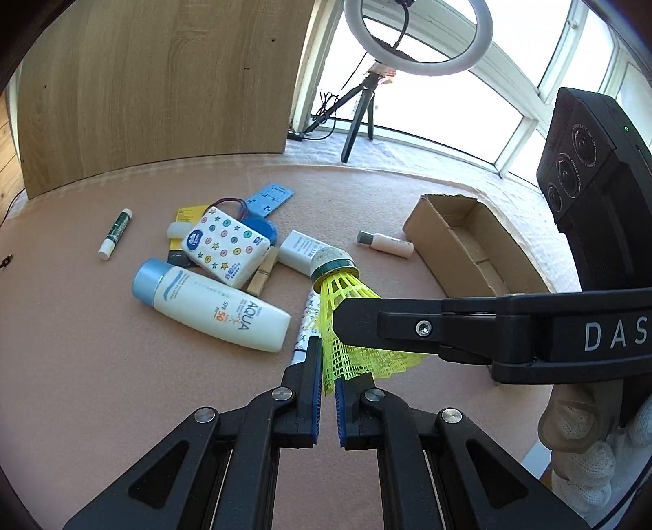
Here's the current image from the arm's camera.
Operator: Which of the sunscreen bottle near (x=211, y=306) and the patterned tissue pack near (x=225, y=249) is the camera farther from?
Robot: the patterned tissue pack
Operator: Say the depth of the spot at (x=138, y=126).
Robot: 25.5 cm
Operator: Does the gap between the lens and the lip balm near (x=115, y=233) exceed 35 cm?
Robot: no
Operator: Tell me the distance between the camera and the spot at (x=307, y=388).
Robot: 8.0 cm
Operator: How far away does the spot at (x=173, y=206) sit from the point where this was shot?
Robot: 26.6 cm
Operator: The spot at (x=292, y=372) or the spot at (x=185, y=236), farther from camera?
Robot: the spot at (x=185, y=236)
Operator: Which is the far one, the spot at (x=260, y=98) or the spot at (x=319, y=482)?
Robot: the spot at (x=260, y=98)
